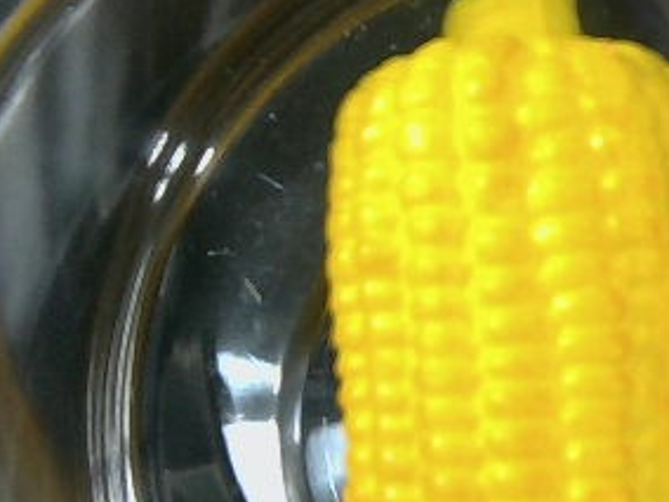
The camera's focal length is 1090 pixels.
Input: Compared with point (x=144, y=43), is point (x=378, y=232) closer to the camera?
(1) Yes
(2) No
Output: 1
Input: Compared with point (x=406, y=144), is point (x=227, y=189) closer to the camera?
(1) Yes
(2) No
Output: 2
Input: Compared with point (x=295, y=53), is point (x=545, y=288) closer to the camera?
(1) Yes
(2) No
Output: 1
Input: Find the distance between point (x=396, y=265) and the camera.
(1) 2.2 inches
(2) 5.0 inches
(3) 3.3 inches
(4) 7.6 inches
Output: 2
